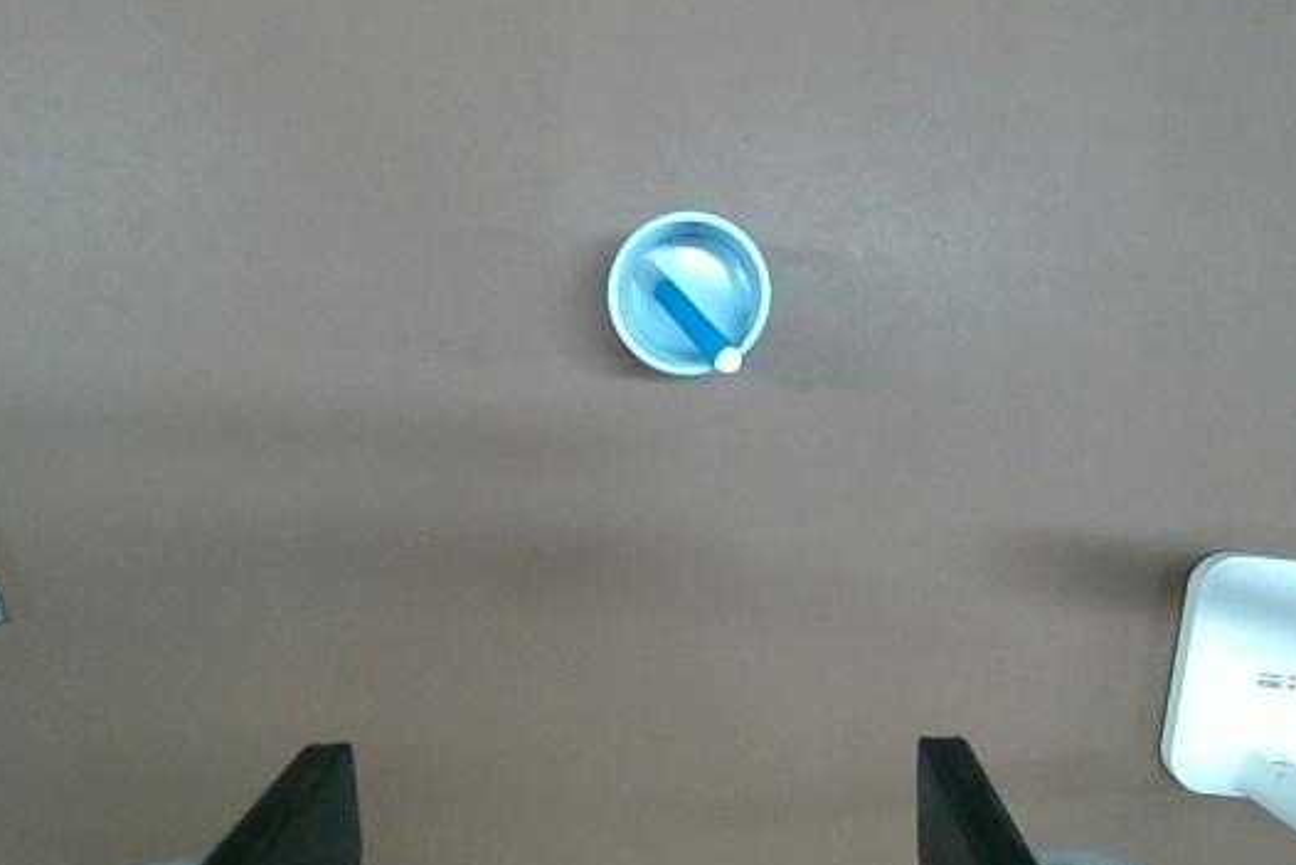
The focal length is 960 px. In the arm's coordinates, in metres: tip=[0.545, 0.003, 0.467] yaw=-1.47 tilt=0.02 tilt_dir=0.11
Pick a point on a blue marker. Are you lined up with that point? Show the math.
Blue marker: pixel (703, 333)
Where the gripper would land: (678, 437)
Error right in the picture ≈ 0.016 m
Error up in the picture ≈ 0.069 m
Picture right, in the arm's axes = (cos(yaw), sin(yaw)) = (cos(-1.47), sin(-1.47)) = (0.101, -0.995)
Picture up, in the arm's axes = (-sin(yaw), cos(yaw)) = (0.995, 0.101)
Move = error right × picture right + error up × picture up = 0.016 × (0.101, -0.995) + 0.069 × (0.995, 0.101) = (0.070, -0.009) m
Goal = tip + move = (0.545, 0.003) + (0.070, -0.009) = (0.615, -0.006) m
Distance to move = √(0.070² + (-0.009)²) = 0.071 m
Lined up (within 0.02 m)? 0.071 ≥ 0.02, so no
